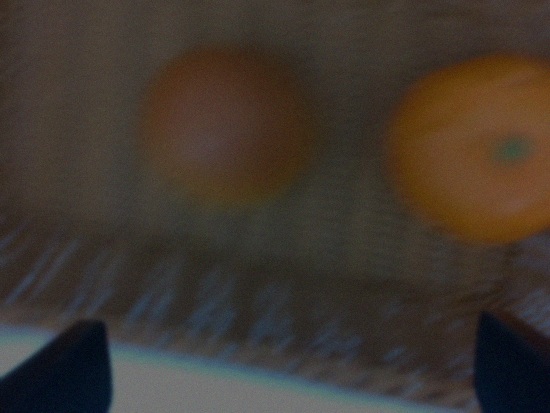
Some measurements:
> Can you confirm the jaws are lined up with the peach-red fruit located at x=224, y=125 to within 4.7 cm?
Yes.
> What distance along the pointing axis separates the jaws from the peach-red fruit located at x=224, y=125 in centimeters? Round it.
10 cm.
